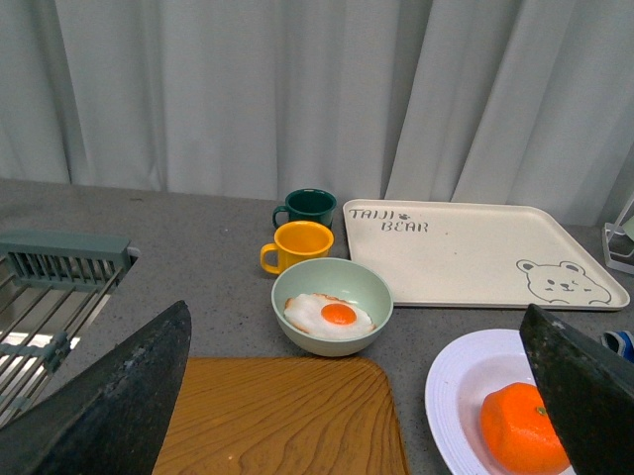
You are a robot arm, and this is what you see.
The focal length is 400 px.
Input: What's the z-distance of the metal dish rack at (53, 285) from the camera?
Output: Approximately 60.9 cm.
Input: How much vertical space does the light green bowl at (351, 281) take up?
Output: Its top is 5.6 cm up.
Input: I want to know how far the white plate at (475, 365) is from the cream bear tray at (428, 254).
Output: approx 22.9 cm
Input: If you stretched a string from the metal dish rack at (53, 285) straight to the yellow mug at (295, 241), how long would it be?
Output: Estimated: 39.2 cm.
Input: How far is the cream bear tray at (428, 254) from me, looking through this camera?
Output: It's roughly 60.9 cm from the lens.
